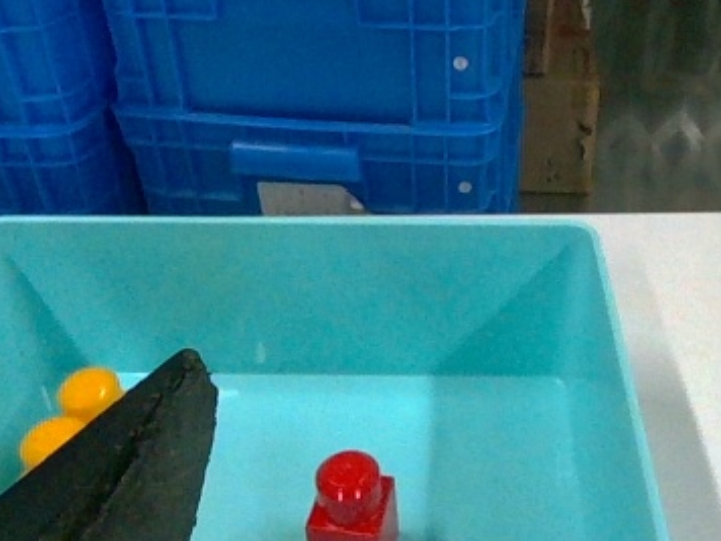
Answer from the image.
Q1. To get the tool pointing straight at the red block, which way do I go and by how much?
A1. 6.2 cm to the left and 21.1 cm down

Q2. How far forward, along the gripper's axis, is the blue box at 452,351 from the tips of the jaws?
A2. 26.4 cm

Q3. Should you shift left or right to be lined up with the blue box at 452,351?
A3. left

